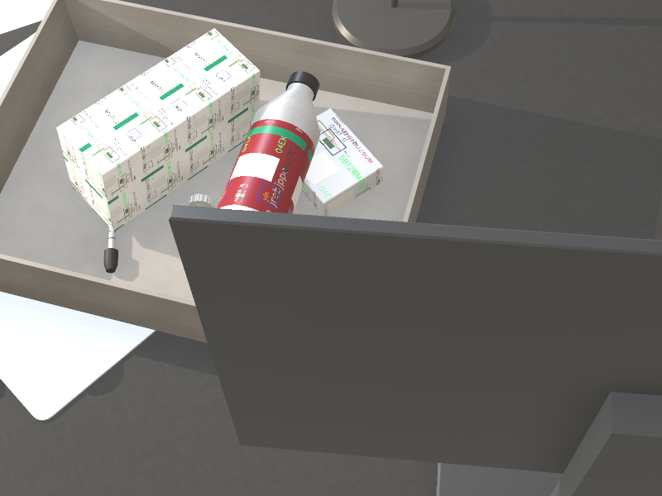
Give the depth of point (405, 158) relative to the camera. around 100.1 centimetres
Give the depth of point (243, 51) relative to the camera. around 102.4 centimetres
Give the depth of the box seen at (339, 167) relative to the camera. around 96.5 centimetres
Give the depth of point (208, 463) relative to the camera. around 86.0 centimetres
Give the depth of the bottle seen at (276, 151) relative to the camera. around 89.6 centimetres
